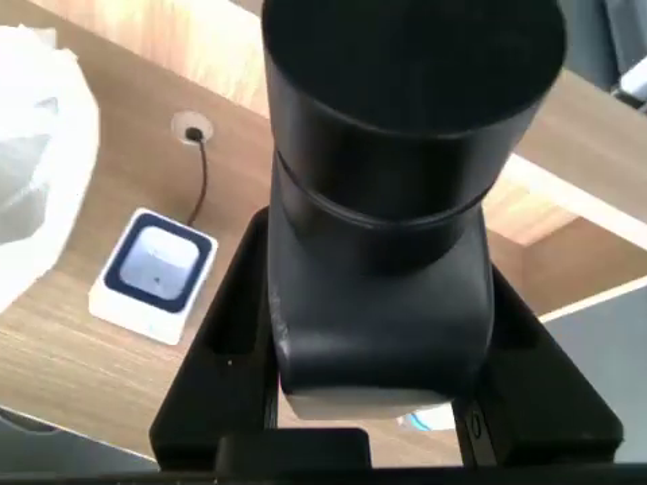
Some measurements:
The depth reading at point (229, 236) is 51.3 cm.
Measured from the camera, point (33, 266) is 41.8 cm away.
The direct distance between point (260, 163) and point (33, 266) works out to 28.3 cm.
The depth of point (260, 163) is 56.8 cm.
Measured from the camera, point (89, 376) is 41.3 cm away.
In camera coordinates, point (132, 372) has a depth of 43.0 cm.
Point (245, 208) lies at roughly 53.5 cm from the camera.
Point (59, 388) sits 40.0 cm from the camera.
